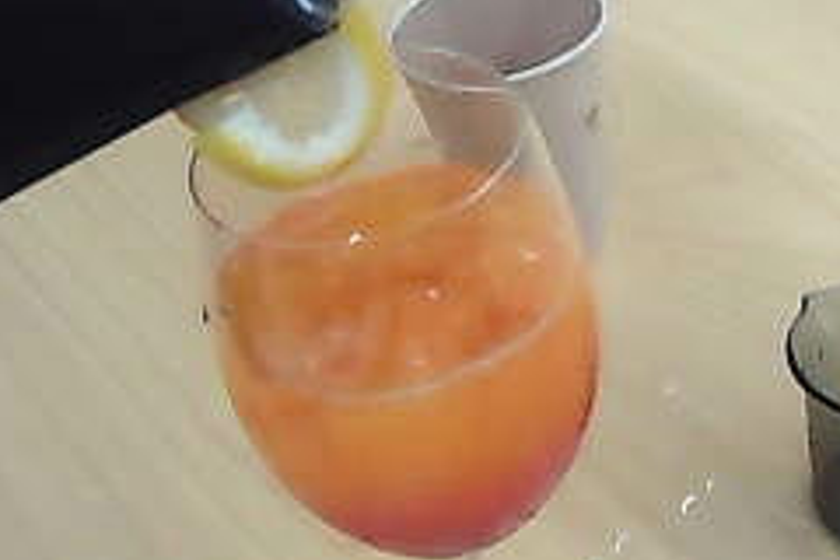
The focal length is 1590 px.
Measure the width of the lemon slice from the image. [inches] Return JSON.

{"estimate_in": 1.0}

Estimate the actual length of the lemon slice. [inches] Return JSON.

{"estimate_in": 1.6}

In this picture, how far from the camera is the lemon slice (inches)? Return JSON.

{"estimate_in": 12.5}

